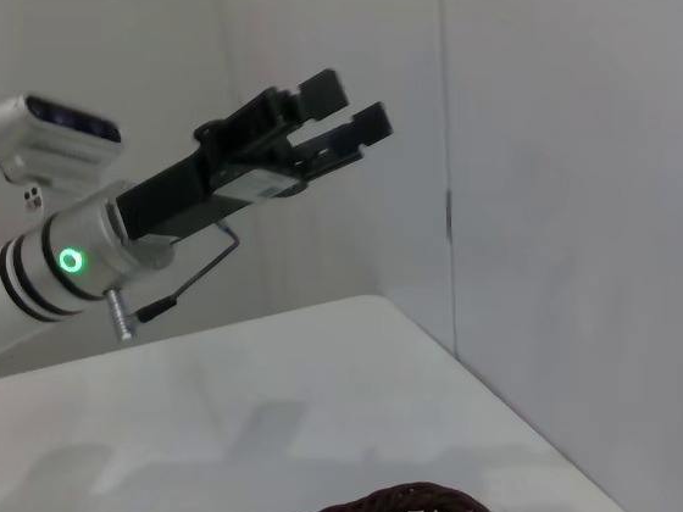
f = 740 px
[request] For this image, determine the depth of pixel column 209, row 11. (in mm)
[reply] 1077 mm
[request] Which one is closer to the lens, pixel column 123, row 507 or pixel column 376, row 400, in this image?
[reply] Pixel column 123, row 507
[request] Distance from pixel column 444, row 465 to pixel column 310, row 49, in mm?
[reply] 524 mm
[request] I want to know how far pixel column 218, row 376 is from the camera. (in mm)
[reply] 745 mm
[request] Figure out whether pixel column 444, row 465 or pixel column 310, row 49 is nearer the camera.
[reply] Pixel column 444, row 465
